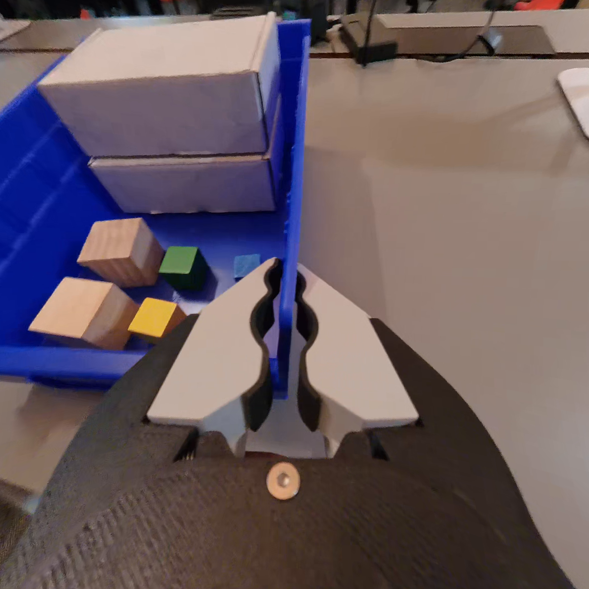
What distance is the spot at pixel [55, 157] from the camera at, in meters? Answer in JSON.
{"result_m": 0.220}
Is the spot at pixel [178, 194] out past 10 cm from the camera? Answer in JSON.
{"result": true}
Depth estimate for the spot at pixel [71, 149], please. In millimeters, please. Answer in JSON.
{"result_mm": 232}
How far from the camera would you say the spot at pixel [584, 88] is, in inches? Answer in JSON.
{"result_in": 12.9}
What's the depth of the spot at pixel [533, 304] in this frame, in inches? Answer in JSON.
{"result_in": 8.0}
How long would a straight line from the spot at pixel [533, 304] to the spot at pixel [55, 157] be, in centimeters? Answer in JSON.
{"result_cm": 38.3}
